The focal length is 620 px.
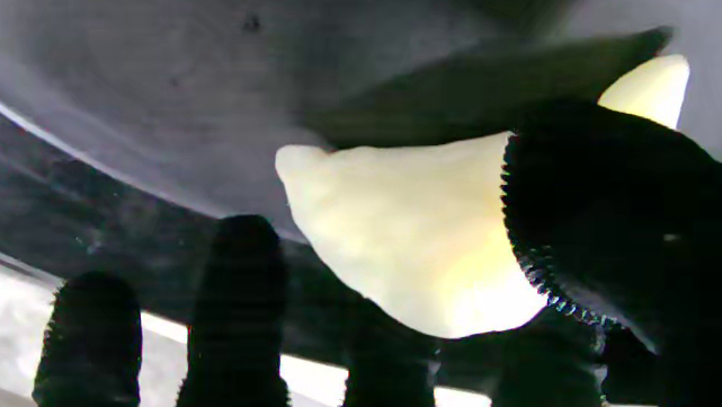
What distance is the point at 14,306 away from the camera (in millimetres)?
345

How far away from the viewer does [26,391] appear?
333 mm

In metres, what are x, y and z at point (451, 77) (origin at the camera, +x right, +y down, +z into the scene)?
(0.016, -0.022, 0.110)

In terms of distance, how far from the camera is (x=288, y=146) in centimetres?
14.1

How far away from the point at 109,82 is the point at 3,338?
264 mm

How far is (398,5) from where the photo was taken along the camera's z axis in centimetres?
9.9

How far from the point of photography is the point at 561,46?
98mm

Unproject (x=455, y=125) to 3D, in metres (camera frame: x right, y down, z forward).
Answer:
(0.018, -0.015, 0.122)

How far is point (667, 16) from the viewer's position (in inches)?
3.47

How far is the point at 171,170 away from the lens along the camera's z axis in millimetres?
168

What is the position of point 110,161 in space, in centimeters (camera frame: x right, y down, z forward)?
(-6.8, -1.1, 16.8)

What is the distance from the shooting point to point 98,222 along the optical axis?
17.2 centimetres

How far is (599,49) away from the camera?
9.6cm
